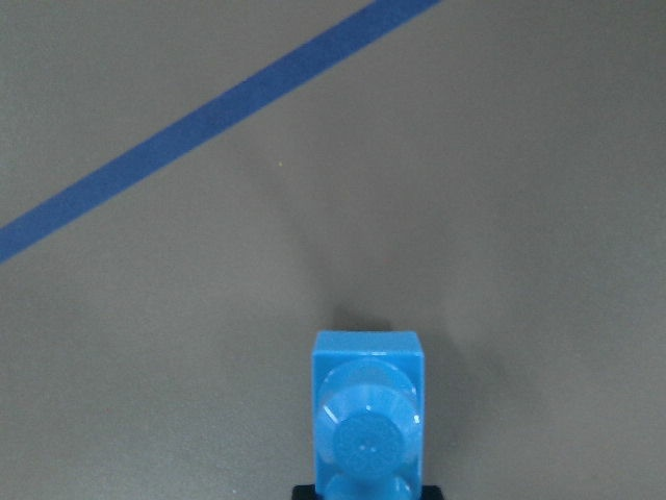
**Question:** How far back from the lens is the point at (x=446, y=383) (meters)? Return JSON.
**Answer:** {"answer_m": 0.165}

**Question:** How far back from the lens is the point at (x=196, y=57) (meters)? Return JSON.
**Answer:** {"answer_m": 0.152}

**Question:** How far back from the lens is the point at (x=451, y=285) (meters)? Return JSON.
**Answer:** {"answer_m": 0.160}

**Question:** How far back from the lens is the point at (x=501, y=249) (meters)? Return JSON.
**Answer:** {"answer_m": 0.157}

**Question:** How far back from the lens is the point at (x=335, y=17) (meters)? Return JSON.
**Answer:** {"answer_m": 0.148}

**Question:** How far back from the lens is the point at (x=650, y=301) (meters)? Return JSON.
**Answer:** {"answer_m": 0.158}

